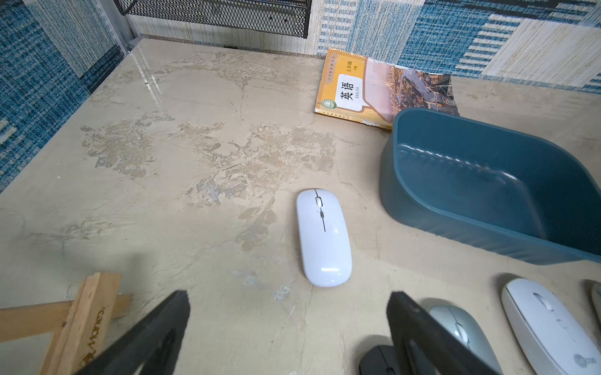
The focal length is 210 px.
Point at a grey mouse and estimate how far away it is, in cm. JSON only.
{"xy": [454, 318], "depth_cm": 20.3}
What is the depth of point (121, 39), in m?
0.461
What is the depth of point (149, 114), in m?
0.341
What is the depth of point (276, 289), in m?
0.223
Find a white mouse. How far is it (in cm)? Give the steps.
Location: (322, 225)
Endpoints: (318, 189), (330, 286)
Apparent span = sqrt((330 - 318)**2 + (286 - 189)**2) = 98 px
True span ~ 10.6 cm
Depth = focal length * true span / apparent span = 210 * 10.6 / 98 = 22.7 cm
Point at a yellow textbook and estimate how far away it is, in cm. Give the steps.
Location: (368, 89)
Endpoints: (321, 80), (457, 110)
Apparent span = sqrt((457 - 321)**2 + (110 - 80)**2) = 139 px
True span ~ 25.4 cm
Depth = focal length * true span / apparent span = 210 * 25.4 / 139 = 38.4 cm
